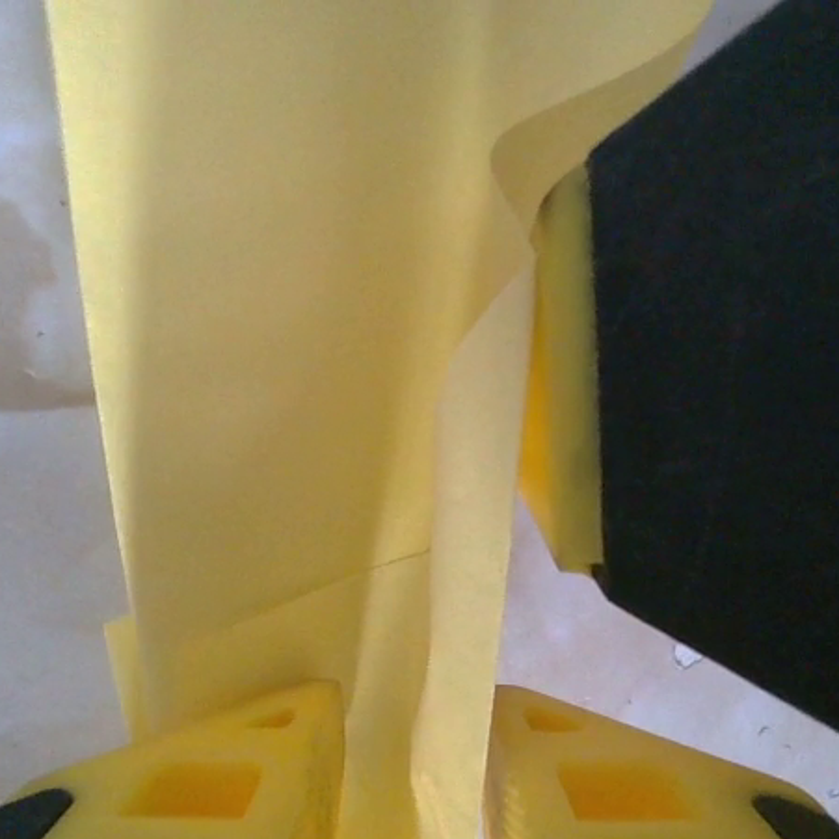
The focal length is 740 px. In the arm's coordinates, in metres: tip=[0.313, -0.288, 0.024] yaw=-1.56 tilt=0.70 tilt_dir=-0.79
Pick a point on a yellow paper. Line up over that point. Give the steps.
Yellow paper: at (313, 181)
Going straight down, the gripper lands at: (385, 703)
Offset right in the image ~ -0.012 m
Offset up in the image ~ 0.069 m
Image right, in the arm's axes = (cos(yaw), sin(yaw)) = (cos(-1.56), sin(-1.56)) = (0.011, -1.000)
Image up, in the arm's axes = (-sin(yaw), cos(yaw)) = (1.000, 0.011)
Move = offset right * image right + offset up * image up = -0.012 * (0.011, -1.000) + 0.069 * (1.000, 0.011) = (0.069, 0.013) m
Target = tip + move = (0.313, -0.288) + (0.069, 0.013) = (0.382, -0.275) m
Length of the move = sqrt(0.069**2 + 0.013**2) = 0.070 m
Lined up already (within 0.02 m)? 0.070 >= 0.02, so no
